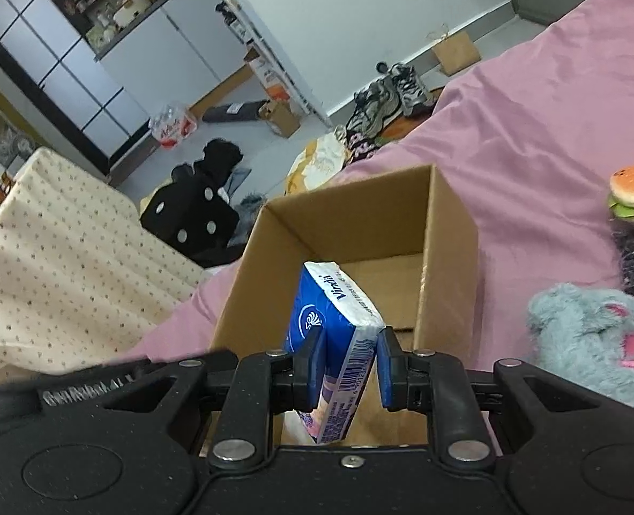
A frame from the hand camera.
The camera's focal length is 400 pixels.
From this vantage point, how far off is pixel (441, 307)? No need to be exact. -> Depth: 20 cm.
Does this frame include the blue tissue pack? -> yes
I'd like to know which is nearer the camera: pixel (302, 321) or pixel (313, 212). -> Pixel (302, 321), I think.
